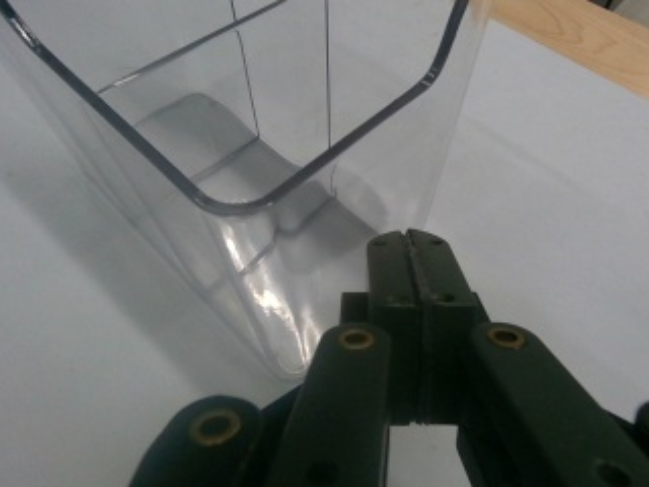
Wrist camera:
1. Estimate depth: the box at 242,132. Measure in cm. Leave out the unit.
18.7
2. Tell me the distance from the camera to pixel 639,313. Measure in cm. Leave out the unit.
13.7
3. From where this photo was taken, how far away is pixel 157,130 in cm? Leave out the unit.
18.8
4. I need to know which is nearer the camera, pixel 528,100 or pixel 605,345.
pixel 605,345
5. In terms of distance to the camera, which is greater: pixel 544,110 or pixel 100,362?
pixel 544,110
6. For the log: distance between pixel 157,130 and pixel 544,110 in cm? Leave out the unit.
16.8
7. I want to know how far the box at 242,132 is from pixel 100,362. Measure in cm. Leave out the unit.
10.1
8. What's the range from the camera to pixel 546,289 in cm? Leave out the unit.
14.3
